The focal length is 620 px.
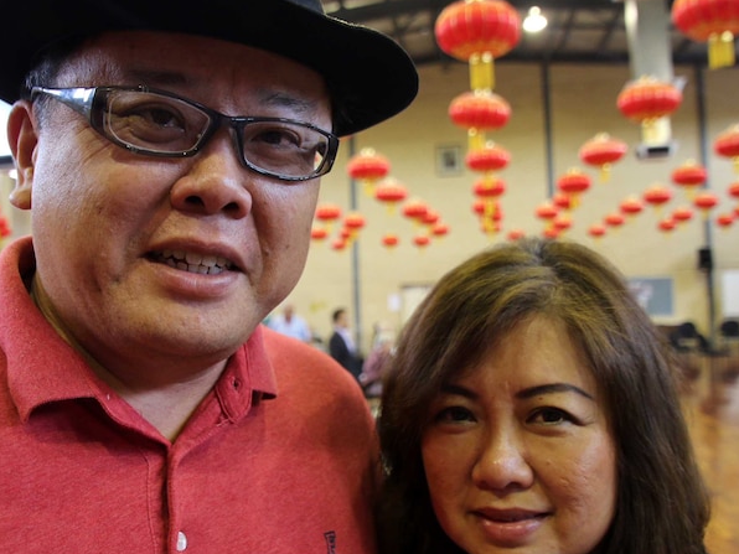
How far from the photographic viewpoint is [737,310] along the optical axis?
1391 cm

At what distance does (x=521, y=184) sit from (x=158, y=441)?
14.3m

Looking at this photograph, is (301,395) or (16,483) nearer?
(16,483)

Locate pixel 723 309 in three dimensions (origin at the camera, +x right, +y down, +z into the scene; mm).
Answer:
(7623, 693, 13977)

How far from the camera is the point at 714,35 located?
189 inches

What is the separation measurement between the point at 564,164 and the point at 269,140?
14.5m

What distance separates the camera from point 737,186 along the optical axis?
11.1 metres

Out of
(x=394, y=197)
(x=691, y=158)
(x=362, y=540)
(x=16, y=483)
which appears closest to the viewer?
(x=16, y=483)

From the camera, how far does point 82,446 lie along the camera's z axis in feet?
2.47

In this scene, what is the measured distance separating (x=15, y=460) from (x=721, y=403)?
26.9 feet

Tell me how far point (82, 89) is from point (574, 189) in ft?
30.9

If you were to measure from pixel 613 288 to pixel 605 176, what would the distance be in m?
8.06

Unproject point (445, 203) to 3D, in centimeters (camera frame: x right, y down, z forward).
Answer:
(174, -169, 1445)

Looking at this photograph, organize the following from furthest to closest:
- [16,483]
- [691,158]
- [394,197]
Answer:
[691,158] > [394,197] > [16,483]

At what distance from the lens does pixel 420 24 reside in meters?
12.9

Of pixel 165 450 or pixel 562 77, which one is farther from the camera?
pixel 562 77

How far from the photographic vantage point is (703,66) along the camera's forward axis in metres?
14.3

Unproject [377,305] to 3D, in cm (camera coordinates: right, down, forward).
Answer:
(16, 65, 1413)

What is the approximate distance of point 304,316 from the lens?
46.4 ft

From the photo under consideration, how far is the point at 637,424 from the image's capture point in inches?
41.0

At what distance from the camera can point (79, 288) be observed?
0.75 metres

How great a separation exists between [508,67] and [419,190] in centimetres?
347

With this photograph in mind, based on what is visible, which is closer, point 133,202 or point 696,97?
point 133,202
